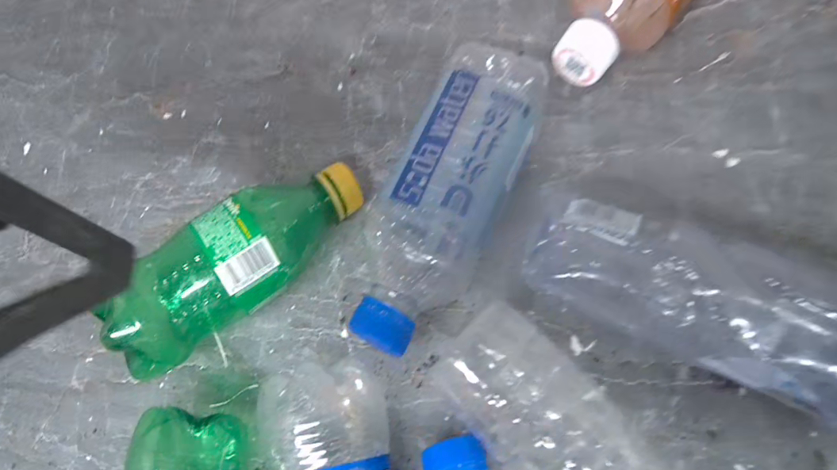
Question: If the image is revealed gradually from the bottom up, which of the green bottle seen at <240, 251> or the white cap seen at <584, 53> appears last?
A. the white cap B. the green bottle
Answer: A.

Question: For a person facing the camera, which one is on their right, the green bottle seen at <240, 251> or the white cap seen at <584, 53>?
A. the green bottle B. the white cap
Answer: A.

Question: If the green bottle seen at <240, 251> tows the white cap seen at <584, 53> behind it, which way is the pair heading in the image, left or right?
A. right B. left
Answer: B.

